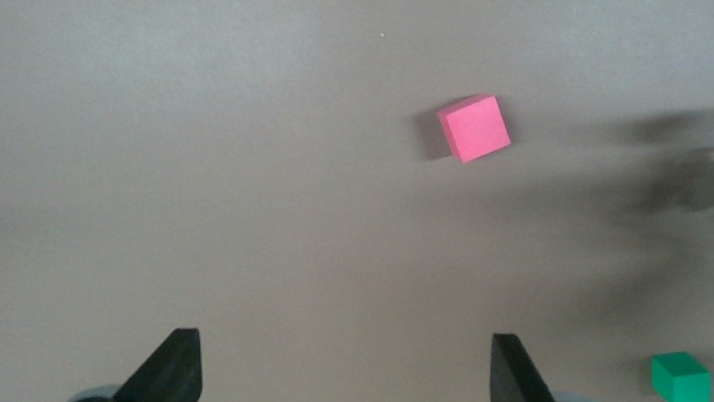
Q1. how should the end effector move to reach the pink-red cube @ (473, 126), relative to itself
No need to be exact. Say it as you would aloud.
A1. Twelve centimetres to the right, then eight centimetres up, then forty centimetres forward

